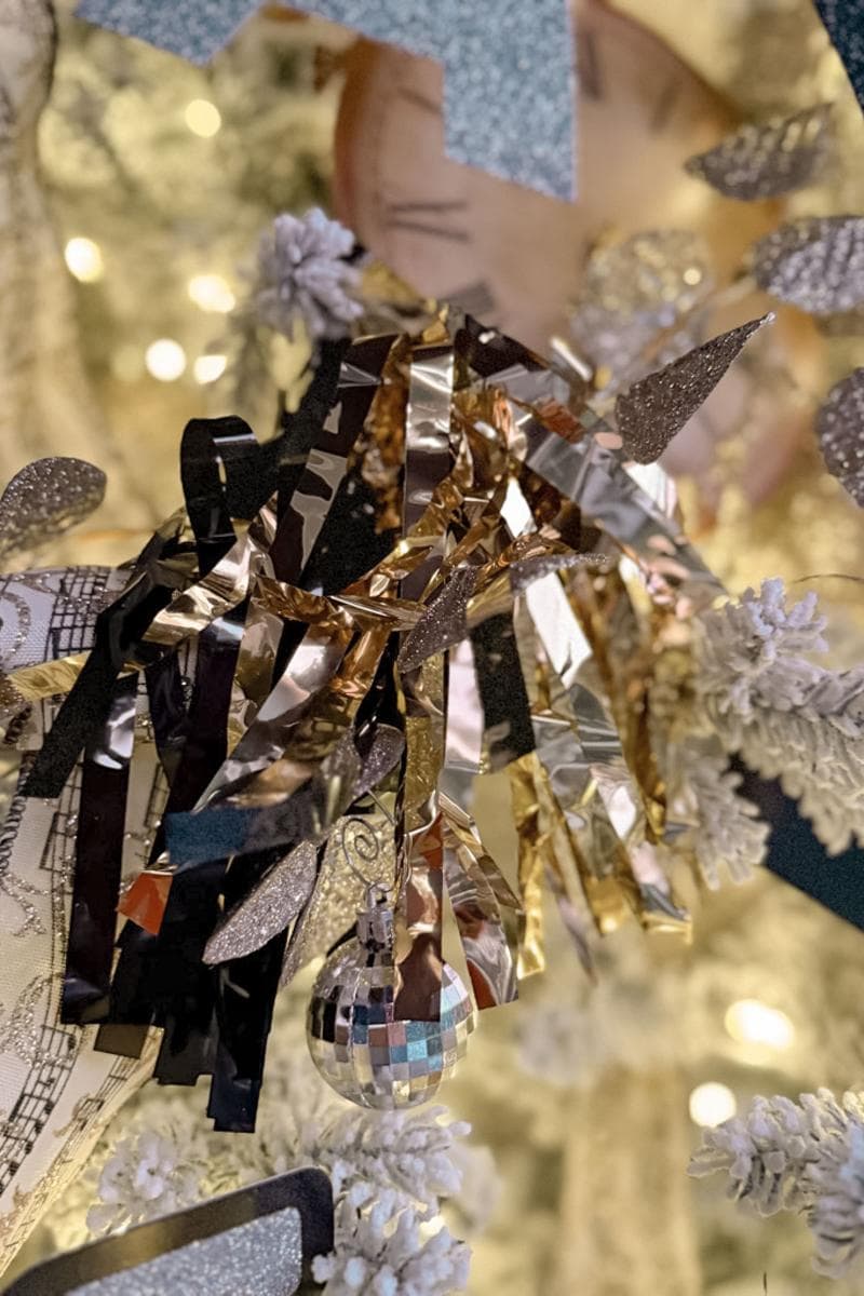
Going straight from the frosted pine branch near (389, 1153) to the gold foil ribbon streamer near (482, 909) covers 6.1 cm.
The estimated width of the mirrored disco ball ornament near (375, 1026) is 3.9 cm.
